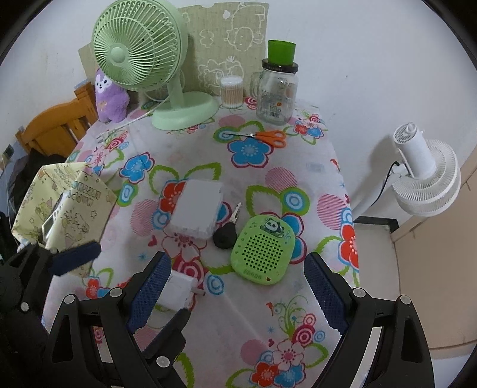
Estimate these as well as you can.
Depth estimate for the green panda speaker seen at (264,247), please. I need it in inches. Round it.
9 in.
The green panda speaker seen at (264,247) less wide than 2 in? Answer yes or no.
No.
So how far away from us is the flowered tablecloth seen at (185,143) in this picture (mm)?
348 mm.
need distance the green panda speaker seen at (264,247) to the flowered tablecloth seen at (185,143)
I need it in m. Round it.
0.26 m.
